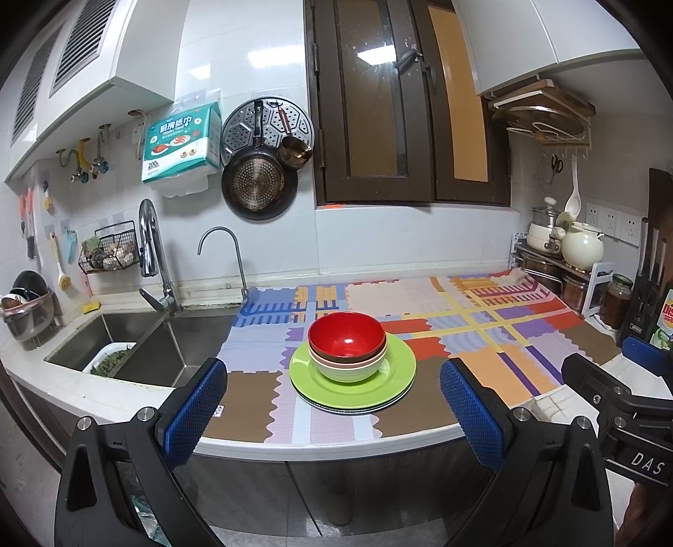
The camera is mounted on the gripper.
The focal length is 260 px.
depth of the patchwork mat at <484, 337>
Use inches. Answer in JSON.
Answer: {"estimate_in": 19.3}
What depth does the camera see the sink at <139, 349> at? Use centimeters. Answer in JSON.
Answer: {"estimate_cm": 54.3}
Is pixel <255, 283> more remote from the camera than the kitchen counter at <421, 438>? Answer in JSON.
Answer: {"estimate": true}
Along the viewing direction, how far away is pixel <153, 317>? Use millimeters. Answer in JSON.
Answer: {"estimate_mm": 740}
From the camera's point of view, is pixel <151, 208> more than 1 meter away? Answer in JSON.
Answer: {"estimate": false}
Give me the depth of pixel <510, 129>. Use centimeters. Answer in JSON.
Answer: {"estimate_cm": 54.0}
